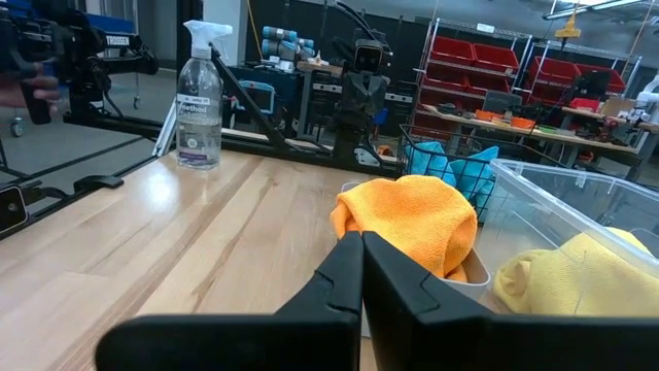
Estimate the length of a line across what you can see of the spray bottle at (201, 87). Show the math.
True size: about 25.2 cm
Opposite edges: (194, 167), (208, 22)
Apparent size = sqrt((208 - 194)^2 + (167 - 22)^2) = 146 px
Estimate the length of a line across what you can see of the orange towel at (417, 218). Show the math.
True size: about 13.3 cm
Opposite edges: (348, 191), (473, 241)
Apparent size = sqrt((473 - 348)^2 + (241 - 191)^2) = 135 px
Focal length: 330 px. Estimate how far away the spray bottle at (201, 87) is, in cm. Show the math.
Depth = focal length * true size / apparent size = 330 * 25.2 / 146 = 57.0 cm
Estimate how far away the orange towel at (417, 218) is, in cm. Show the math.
Depth = focal length * true size / apparent size = 330 * 13.3 / 135 = 32.5 cm
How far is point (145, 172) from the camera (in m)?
0.569
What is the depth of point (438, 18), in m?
4.156
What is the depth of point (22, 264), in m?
0.315
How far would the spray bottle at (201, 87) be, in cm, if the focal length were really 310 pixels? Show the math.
Depth = focal length * true size / apparent size = 310 * 25.2 / 146 = 53.5 cm
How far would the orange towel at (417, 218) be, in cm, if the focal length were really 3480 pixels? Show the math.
Depth = focal length * true size / apparent size = 3480 * 13.3 / 135 = 342.8 cm
